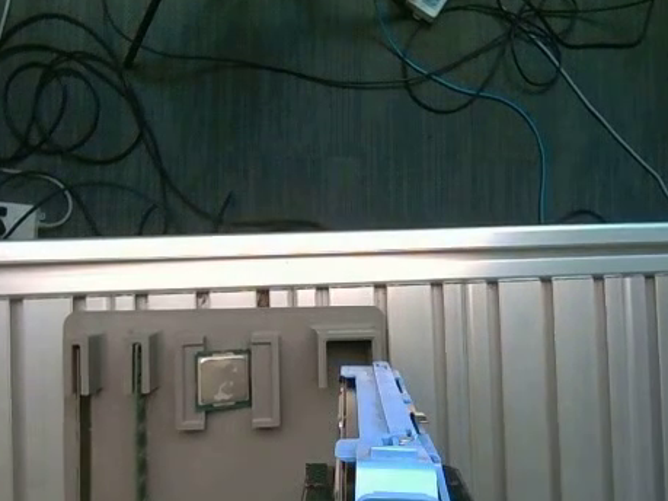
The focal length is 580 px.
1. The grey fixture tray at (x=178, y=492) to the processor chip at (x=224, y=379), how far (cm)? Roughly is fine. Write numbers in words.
eight centimetres
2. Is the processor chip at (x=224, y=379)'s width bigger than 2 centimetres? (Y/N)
Y
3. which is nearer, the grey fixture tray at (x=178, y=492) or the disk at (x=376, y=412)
the disk
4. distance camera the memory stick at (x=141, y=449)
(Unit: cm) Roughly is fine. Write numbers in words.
thirty-six centimetres
